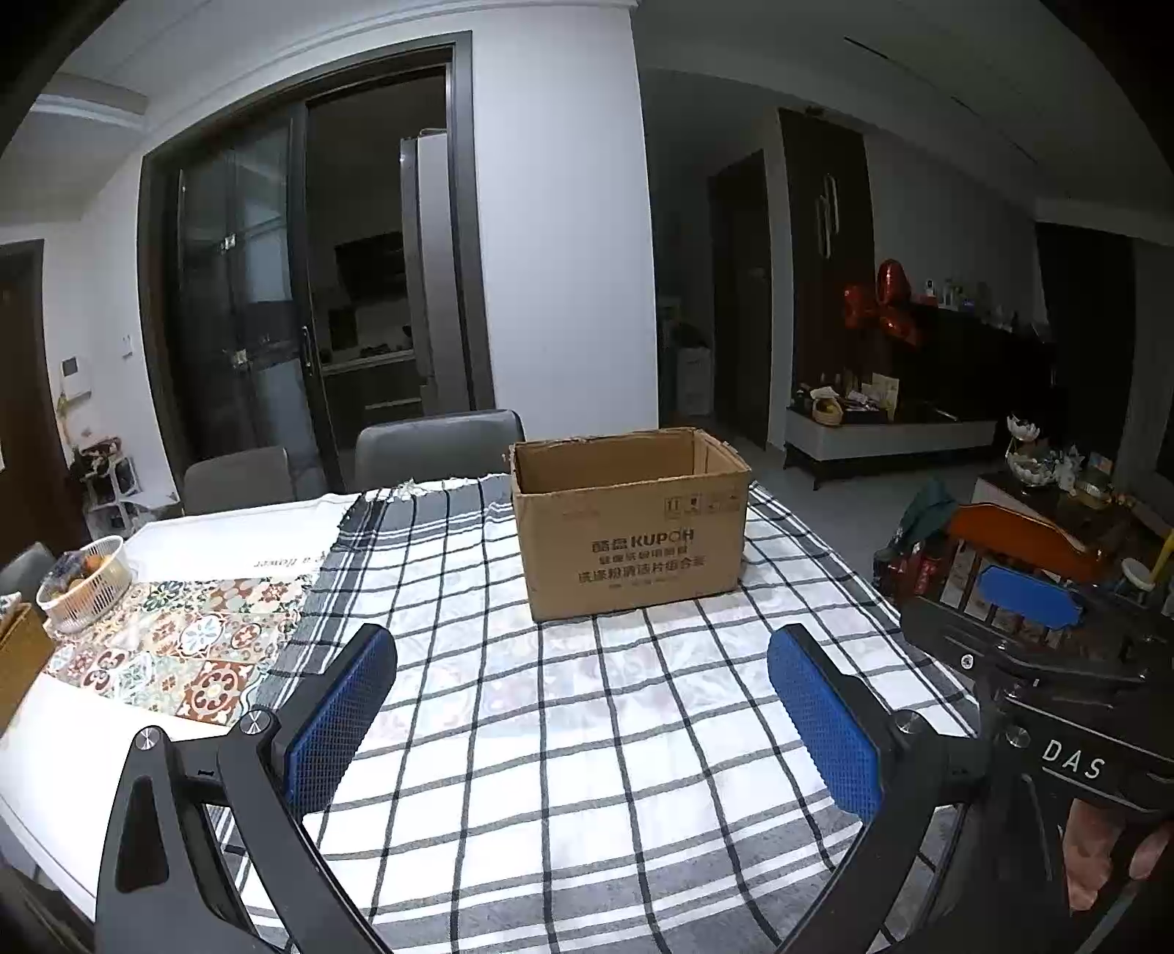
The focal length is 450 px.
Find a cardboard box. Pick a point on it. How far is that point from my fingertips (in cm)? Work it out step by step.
Where the fingertips would meet: at (580, 617), depth ≈ 13.1 cm
Cardboard box: at (625, 521), depth ≈ 41.9 cm
Forward = object depth − fingertip depth = 41.9 − 13.1 = 28.8 cm
Right of the fingertips ≈ 4.1 cm
Down from the fingertips ≈ -1.4 cm
Straight-line distance = √(forward² + right² + down²) = √(28.8² + 4.1² + (-1.4)²) = 29.1 cm
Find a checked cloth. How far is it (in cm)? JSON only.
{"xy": [613, 780], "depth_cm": 28.9}
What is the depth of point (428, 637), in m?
0.446
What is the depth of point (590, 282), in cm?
140.8
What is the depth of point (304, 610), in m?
0.485
